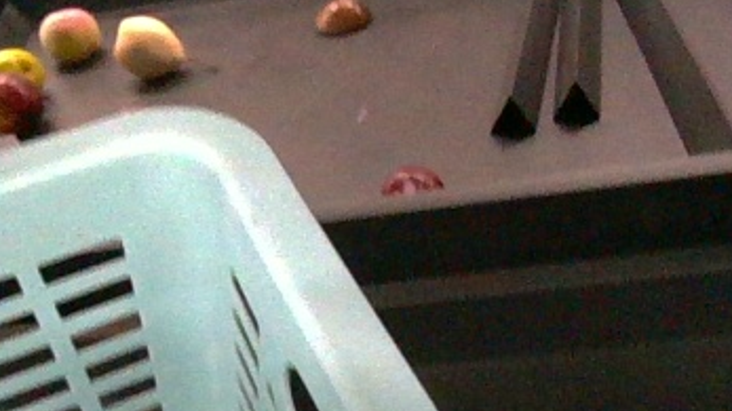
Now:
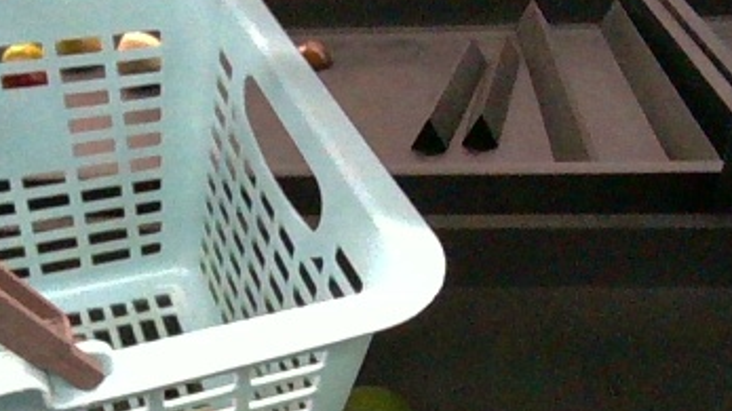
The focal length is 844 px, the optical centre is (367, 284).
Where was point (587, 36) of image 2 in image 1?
out of view
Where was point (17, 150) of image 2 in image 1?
out of view
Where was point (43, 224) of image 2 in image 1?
out of view
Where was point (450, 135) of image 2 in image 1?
[537, 112]
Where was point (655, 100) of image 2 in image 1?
out of view
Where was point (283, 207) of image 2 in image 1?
out of view
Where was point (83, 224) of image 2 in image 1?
out of view
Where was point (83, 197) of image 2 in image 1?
out of view
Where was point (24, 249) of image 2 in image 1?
out of view
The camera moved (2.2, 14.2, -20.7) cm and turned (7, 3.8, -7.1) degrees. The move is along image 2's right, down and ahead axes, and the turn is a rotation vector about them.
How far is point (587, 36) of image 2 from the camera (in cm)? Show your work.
In image 1: out of view, so can't triangulate
Depth ~ 141.7 cm
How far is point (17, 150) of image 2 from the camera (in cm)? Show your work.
In image 1: out of view, so can't triangulate
Depth ~ 45.4 cm
